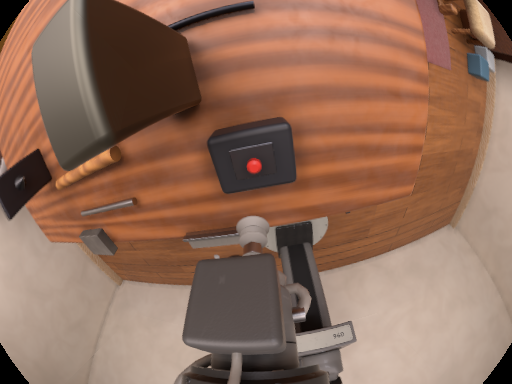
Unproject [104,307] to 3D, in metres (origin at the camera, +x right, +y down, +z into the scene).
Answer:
(-2.199, 1.676, 1.533)

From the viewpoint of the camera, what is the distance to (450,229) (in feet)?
4.930

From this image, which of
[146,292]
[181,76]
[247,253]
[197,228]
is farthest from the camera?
[146,292]

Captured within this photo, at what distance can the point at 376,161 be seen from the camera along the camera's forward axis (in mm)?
259

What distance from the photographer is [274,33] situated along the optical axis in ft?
0.524

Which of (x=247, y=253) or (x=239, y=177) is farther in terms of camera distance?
(x=239, y=177)

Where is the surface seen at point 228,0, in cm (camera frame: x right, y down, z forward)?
(-3.4, -24.0, 12.9)

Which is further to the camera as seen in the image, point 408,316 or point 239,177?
point 408,316

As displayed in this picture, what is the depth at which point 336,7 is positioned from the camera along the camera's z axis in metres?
0.128

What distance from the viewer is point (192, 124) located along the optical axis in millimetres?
225

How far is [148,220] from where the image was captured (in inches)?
12.74

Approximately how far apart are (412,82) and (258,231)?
0.337 m

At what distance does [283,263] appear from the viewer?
1.000m

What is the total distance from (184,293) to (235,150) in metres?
2.267

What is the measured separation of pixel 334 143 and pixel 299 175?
2.93 inches

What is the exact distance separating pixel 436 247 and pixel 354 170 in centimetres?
264.9

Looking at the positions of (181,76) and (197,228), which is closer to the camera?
(181,76)

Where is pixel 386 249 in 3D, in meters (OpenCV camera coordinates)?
(1.564, 0.689, 1.670)

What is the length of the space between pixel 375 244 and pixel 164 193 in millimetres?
2033

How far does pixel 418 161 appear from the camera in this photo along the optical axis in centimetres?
25.6

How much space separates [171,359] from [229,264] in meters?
2.187

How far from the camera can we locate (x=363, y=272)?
161.9 cm

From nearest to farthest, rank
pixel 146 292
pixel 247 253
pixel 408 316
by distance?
pixel 247 253 < pixel 408 316 < pixel 146 292
